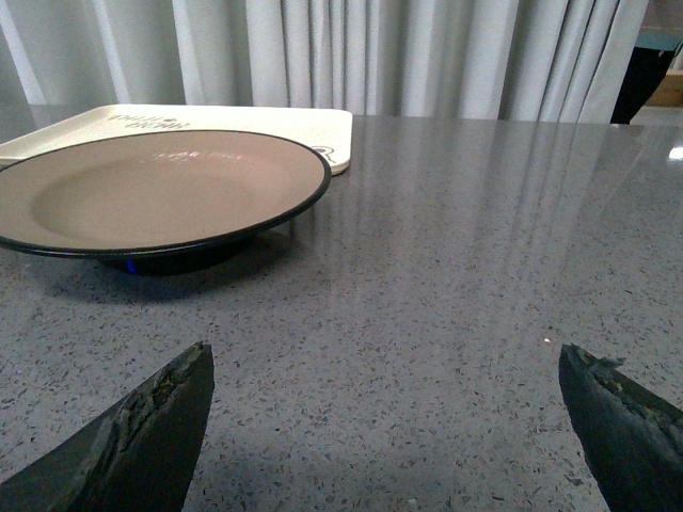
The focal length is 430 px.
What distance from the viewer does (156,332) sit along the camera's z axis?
0.738 ft

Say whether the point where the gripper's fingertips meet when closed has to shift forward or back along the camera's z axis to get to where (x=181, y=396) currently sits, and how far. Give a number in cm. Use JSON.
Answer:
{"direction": "back", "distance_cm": 1.8}

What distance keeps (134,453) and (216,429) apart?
0.366 feet

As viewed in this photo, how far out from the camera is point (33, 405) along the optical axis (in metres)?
0.182

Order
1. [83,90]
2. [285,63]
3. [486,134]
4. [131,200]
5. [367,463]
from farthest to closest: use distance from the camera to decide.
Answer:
[83,90] > [285,63] > [486,134] > [131,200] > [367,463]

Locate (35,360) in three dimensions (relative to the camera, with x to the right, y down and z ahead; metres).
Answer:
(-0.149, 0.048, 0.205)

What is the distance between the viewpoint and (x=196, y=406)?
90mm

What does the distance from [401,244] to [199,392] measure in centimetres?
24.0

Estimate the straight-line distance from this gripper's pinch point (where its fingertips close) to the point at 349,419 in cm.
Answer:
8.9

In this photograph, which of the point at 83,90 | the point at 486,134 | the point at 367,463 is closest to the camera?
the point at 367,463

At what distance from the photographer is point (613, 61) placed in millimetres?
636

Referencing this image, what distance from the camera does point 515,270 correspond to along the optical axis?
0.935 feet

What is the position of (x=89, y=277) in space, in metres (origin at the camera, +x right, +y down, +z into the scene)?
(-0.161, 0.011, 0.269)

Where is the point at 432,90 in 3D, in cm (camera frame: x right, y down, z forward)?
(14.6, -27.6, 68.3)

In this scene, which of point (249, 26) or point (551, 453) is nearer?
point (551, 453)

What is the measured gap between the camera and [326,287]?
264mm

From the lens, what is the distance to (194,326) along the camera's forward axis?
0.229 meters

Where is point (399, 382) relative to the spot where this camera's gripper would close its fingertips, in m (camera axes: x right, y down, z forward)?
(0.019, 0.033, 0.096)

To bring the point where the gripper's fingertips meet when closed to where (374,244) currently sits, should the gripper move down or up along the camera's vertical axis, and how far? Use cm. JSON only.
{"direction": "up", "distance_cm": 3.5}

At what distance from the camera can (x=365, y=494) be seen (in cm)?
15.0

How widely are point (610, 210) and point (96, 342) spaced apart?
0.409 m

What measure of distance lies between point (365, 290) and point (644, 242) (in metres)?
0.228

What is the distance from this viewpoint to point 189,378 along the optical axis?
0.085m

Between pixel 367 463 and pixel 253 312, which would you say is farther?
pixel 253 312

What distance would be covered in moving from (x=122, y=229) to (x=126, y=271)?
0.031 meters

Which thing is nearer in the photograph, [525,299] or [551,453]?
[551,453]

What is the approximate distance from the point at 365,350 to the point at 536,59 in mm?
627
